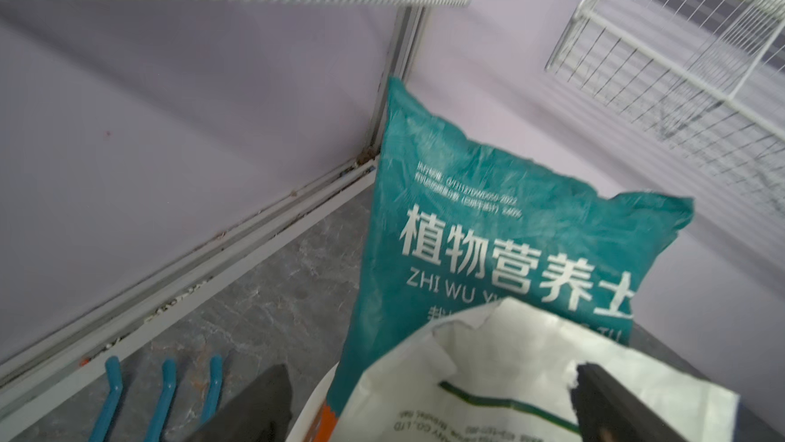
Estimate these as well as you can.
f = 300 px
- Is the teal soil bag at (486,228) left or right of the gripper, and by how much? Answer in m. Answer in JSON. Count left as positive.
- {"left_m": -0.034}
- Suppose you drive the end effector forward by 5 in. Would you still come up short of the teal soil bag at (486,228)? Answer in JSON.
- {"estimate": false}
